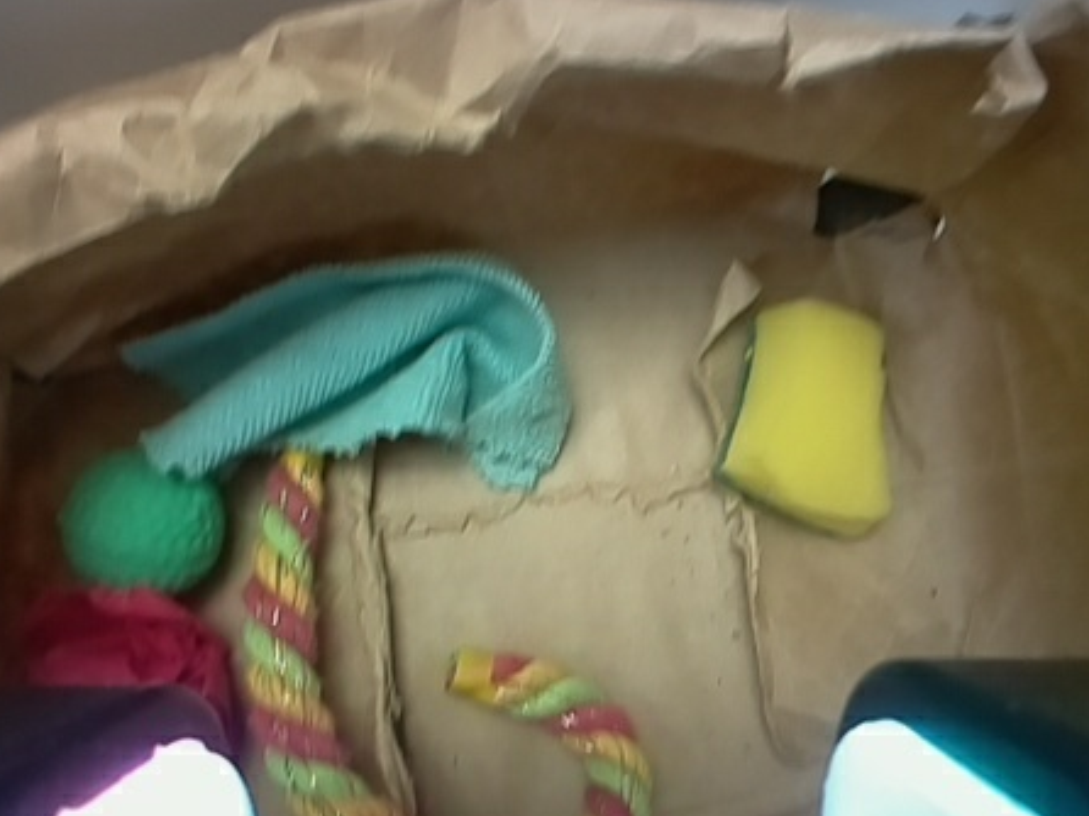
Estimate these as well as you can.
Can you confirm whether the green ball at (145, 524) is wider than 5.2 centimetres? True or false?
false
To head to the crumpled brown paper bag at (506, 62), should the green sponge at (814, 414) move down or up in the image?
up
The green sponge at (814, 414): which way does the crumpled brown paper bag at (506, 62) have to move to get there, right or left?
right
